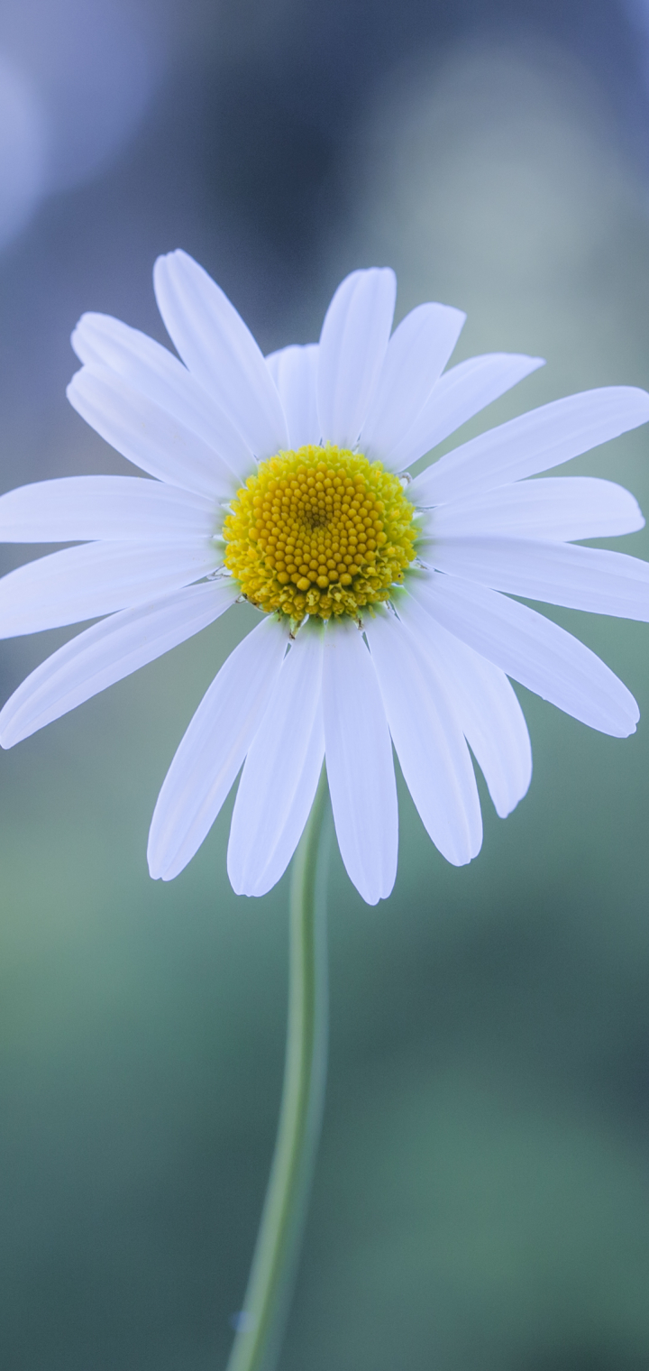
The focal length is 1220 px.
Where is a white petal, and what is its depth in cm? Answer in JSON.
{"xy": [361, 762], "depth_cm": 8.5}
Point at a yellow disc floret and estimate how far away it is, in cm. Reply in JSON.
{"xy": [319, 534], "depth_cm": 9.2}
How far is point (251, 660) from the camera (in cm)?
9.0
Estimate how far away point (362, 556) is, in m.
0.091
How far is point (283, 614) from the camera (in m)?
0.093
